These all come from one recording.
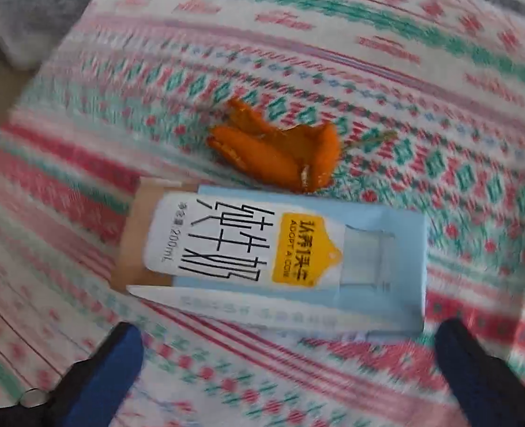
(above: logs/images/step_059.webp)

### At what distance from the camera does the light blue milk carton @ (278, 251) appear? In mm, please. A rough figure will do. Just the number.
118

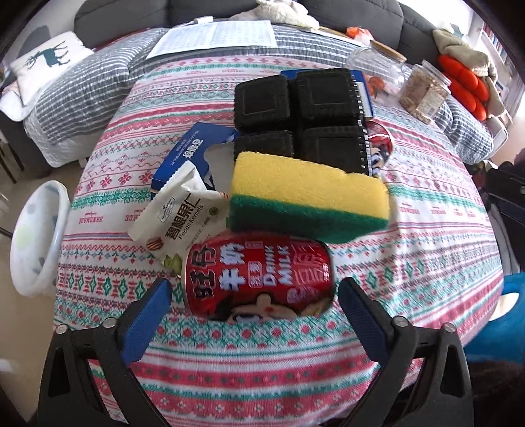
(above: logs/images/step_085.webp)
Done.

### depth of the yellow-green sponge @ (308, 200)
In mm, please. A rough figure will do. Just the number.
91

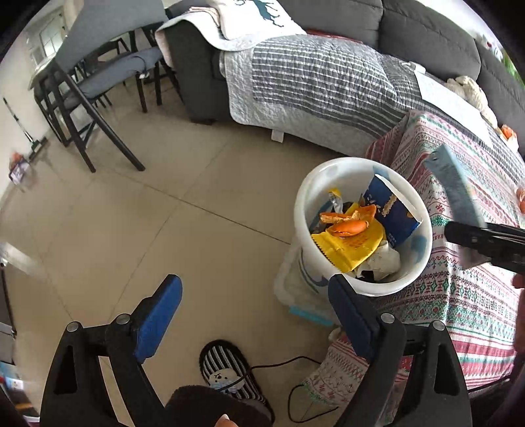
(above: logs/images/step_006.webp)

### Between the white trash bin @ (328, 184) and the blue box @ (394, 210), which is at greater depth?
white trash bin

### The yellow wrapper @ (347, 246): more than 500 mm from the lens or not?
no

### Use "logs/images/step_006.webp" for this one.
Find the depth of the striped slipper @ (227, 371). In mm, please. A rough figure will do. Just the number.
334

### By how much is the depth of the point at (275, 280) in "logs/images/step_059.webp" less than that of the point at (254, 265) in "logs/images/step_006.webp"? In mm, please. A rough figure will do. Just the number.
388

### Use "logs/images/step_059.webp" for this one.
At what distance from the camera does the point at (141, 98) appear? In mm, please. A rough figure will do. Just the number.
199

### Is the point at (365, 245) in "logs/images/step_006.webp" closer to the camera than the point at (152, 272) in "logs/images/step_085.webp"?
no

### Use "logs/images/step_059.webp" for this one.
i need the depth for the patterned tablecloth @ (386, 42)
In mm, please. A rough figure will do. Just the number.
185

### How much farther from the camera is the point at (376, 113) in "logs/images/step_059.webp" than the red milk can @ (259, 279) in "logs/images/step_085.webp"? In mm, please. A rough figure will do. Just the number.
71

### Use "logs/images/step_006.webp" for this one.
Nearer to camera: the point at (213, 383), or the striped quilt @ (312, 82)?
point at (213, 383)

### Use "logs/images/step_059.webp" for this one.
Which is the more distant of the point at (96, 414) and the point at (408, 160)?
point at (408, 160)

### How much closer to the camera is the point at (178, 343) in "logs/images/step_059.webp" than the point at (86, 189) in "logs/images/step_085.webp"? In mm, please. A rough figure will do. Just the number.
34

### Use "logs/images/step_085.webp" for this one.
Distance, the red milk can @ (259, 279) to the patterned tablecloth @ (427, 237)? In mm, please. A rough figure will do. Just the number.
213

